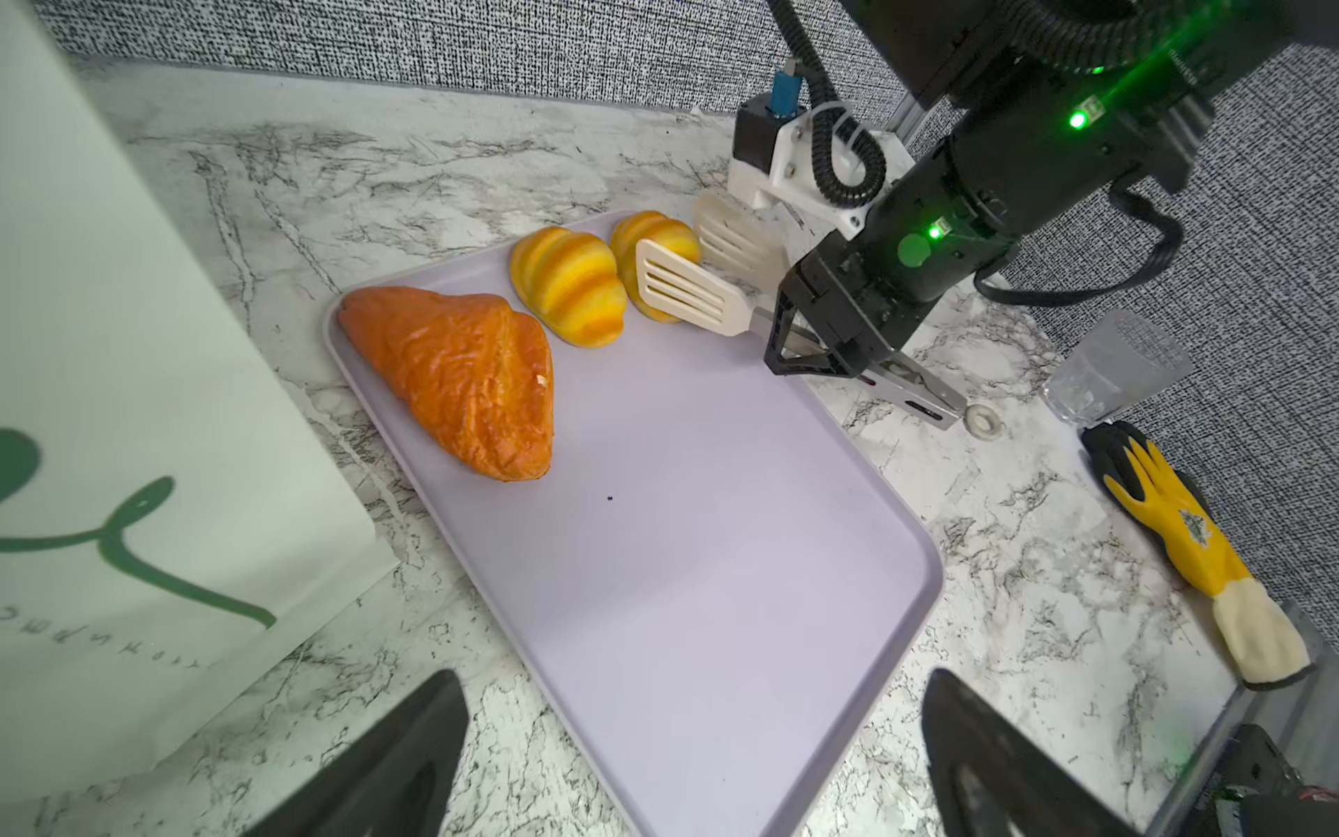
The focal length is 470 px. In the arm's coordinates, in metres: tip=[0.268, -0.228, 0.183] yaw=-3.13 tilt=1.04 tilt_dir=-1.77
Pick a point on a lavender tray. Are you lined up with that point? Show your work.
Lavender tray: pixel (708, 579)
Where the gripper would land if it went straight down: (569, 716)
Error right in the image ~ 0.077 m
Error up in the image ~ 0.068 m
Image right, in the arm's axes = (cos(yaw), sin(yaw)) = (cos(-3.13), sin(-3.13)) = (-1.000, -0.012)
Image up, in the arm's axes = (-sin(yaw), cos(yaw)) = (0.012, -1.000)
Move = error right * image right + error up * image up = 0.077 * (-1.000, -0.012) + 0.068 * (0.012, -1.000) = (-0.076, -0.069) m
Target = tip + move = (0.268, -0.228) + (-0.076, -0.069) = (0.192, -0.297) m
Length of the move = sqrt((-0.076)**2 + (-0.069)**2) = 0.103 m
Lined up (within 0.02 m)? 0.103 >= 0.02, so no
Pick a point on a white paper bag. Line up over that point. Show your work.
White paper bag: pixel (188, 536)
Where the gripper would land if it went straight down: (569, 716)
Error right in the image ~ -0.117 m
Error up in the image ~ 0.035 m
Image right, in the arm's axes = (cos(yaw), sin(yaw)) = (cos(-3.13), sin(-3.13)) = (-1.000, -0.012)
Image up, in the arm's axes = (-sin(yaw), cos(yaw)) = (0.012, -1.000)
Move = error right * image right + error up * image up = -0.117 * (-1.000, -0.012) + 0.035 * (0.012, -1.000) = (0.117, -0.034) m
Target = tip + move = (0.268, -0.228) + (0.117, -0.034) = (0.385, -0.262) m
Length of the move = sqrt(0.117**2 + (-0.034)**2) = 0.122 m
Lined up before the move (within 0.02 m)? 0.122 >= 0.02, so no
